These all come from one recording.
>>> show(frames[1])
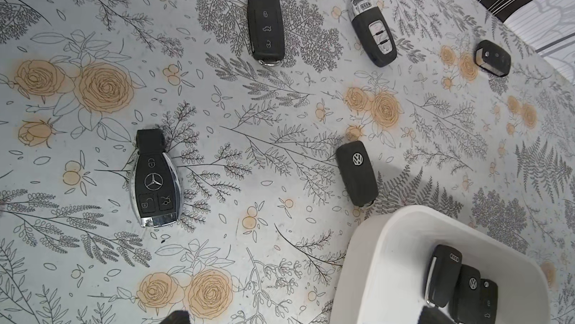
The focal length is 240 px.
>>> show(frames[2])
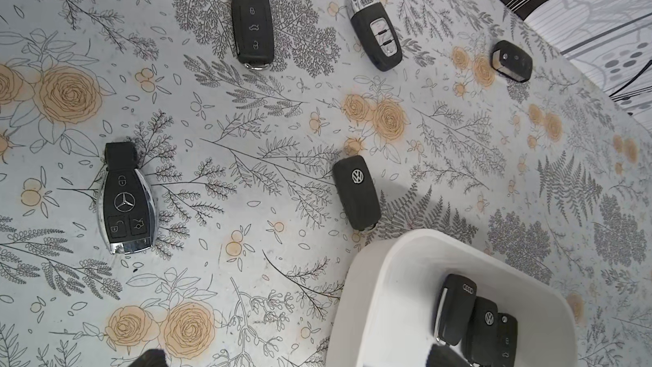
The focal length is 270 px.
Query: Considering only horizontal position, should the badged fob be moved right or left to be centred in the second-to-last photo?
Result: left
